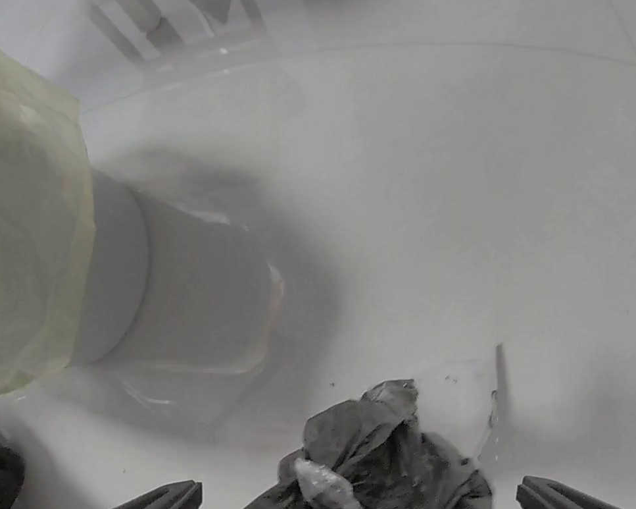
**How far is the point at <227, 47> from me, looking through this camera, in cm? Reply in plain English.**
The range from the camera to the point at <227, 47> is 32.2 cm.

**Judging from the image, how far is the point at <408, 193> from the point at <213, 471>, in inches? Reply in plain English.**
The distance of the point at <408, 193> from the point at <213, 471> is about 10.6 in.

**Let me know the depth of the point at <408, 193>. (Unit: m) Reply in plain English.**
The point at <408, 193> sits 0.253 m from the camera.

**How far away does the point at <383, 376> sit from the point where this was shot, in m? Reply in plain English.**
The point at <383, 376> is at a depth of 0.229 m.

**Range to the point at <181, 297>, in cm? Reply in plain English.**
Along the camera's viewing axis, the point at <181, 297> is 27.4 cm out.

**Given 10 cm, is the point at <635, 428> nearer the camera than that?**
Nope.

